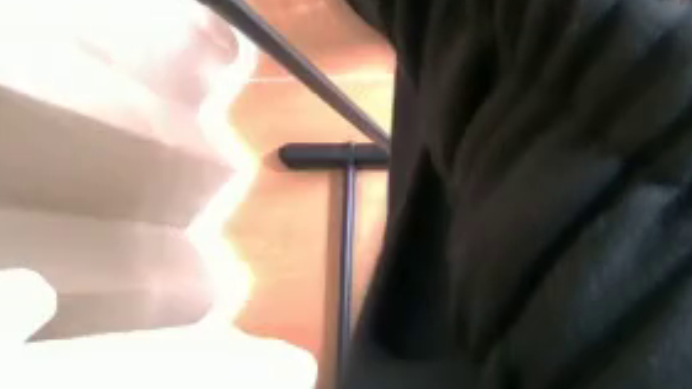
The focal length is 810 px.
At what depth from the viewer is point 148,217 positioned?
3.648 ft

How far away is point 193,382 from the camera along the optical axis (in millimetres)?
745

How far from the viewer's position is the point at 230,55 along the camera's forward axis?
127.2 cm

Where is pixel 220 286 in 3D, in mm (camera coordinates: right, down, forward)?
(-183, 137, 1248)

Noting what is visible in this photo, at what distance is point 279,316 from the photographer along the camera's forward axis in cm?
122.3

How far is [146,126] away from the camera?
1050 mm

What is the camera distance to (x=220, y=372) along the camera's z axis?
79.4cm

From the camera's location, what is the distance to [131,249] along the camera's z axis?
1.05 meters

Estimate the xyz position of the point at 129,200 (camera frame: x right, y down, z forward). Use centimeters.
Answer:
(-26.6, 0.6, 105.0)

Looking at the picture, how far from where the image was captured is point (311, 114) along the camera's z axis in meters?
1.29

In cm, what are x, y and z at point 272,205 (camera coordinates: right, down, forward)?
(-10.8, 1.5, 126.2)

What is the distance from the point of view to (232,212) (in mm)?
1277
